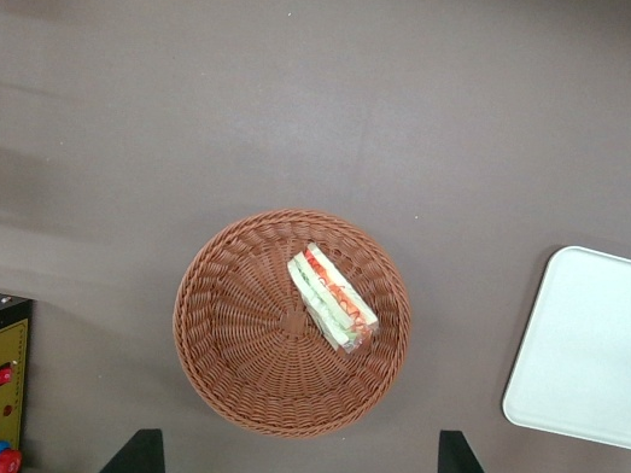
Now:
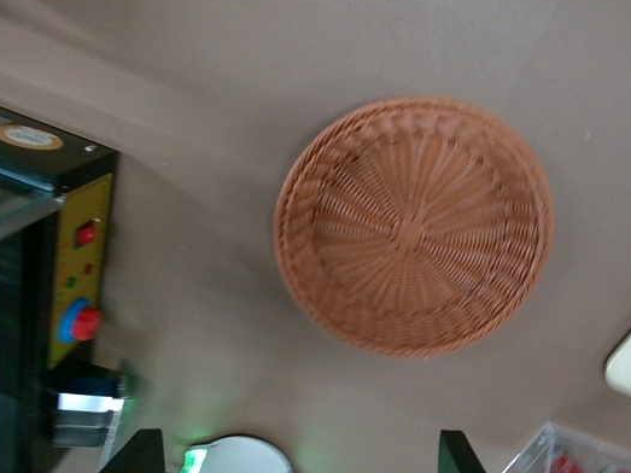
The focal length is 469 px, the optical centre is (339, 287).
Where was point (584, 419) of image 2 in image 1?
[506, 467]
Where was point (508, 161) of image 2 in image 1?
[355, 248]
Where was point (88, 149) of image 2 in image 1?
[4, 300]
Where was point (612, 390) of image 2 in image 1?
[518, 428]
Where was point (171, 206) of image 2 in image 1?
[86, 340]
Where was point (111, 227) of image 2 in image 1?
[30, 369]
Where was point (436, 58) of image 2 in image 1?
[283, 183]
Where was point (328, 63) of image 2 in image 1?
[201, 200]
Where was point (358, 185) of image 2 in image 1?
[243, 290]
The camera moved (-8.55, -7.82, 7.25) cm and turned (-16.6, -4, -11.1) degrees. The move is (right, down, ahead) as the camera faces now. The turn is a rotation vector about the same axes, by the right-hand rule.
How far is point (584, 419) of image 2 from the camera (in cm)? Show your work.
Match in image 1: (506, 467)
Lens distortion: small
Without the rotation = (506, 467) rotated by (16.6, 4, 11.1) degrees = (506, 356)
Disparity in x = 506 - 584 = -78 px
Pixels from centre = 506 - 339 = 167 px
Depth = (focal length × move right - pixels from centre × move ahead) / disparity = (469 × (-8.55) - 167 × 7.25) / (-78) = (-4009.95 - 1210.75) / (-78) = -5220.7 / (-78) = 66.9 cm
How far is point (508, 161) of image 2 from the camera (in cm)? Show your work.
Match in image 1: (355, 248)
Lens distortion: small
Without the rotation = (355, 248) rotated by (16.6, 4, 11.1) degrees = (412, 111)
Disparity in x = 412 - 508 = -96 px
Pixels from centre = 412 - 339 = 73 px
Depth = (focal length × move right - pixels from centre × move ahead) / disparity = (469 × (-8.55) - 73 × 7.25) / (-96) = (-4009.95 - 529.25) / (-96) = -4539.2 / (-96) = 47.3 cm
